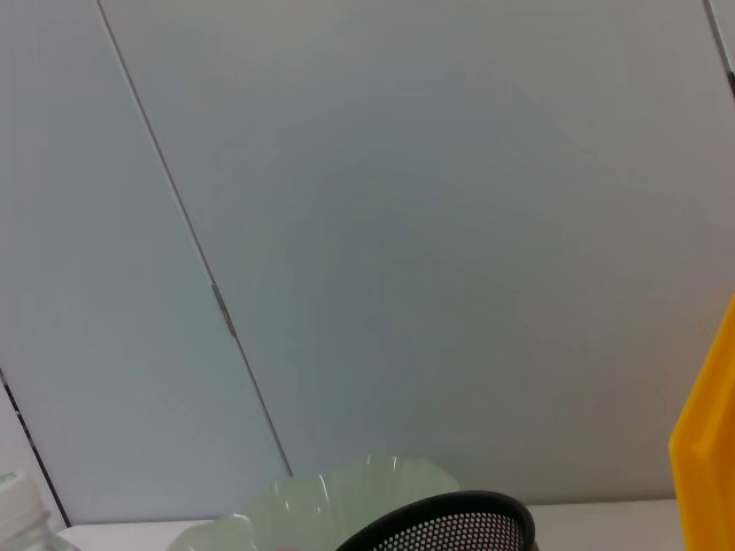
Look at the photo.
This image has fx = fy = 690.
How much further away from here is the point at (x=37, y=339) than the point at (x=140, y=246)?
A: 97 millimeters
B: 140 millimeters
B: 140 millimeters

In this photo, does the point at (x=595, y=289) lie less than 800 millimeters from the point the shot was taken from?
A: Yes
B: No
A: Yes

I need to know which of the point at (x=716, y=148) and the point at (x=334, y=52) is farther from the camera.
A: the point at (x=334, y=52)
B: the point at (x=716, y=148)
A: the point at (x=334, y=52)

